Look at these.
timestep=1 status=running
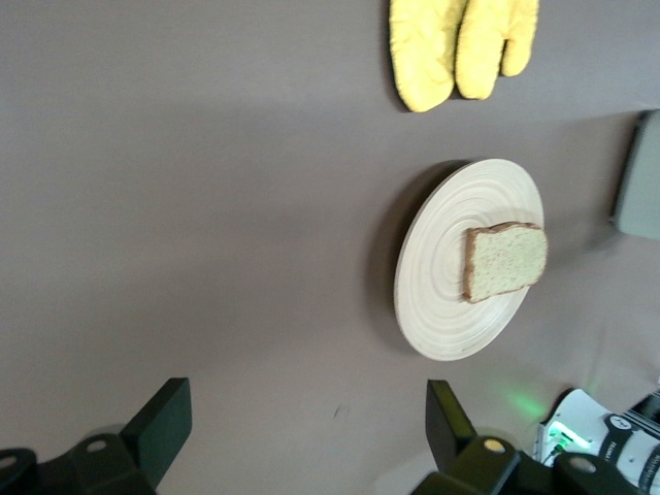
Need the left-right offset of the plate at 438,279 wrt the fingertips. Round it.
6 in to the right.
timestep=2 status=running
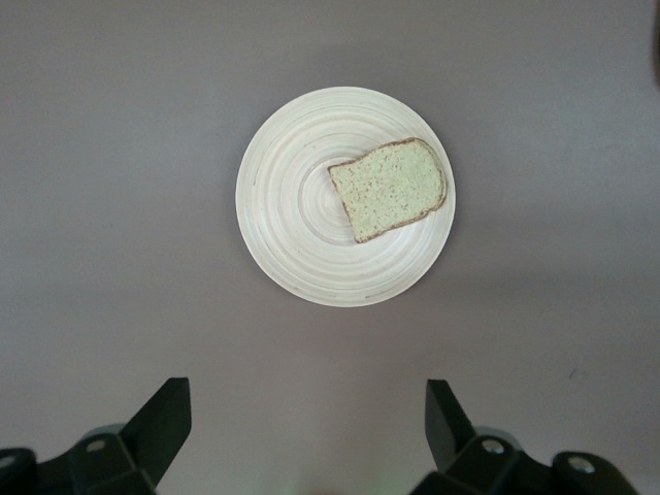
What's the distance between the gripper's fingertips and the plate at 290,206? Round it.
17 in.
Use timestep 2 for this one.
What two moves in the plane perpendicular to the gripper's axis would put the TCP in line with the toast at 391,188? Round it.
3 in to the right and 5 in up.
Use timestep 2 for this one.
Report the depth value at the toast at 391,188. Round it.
21 in.
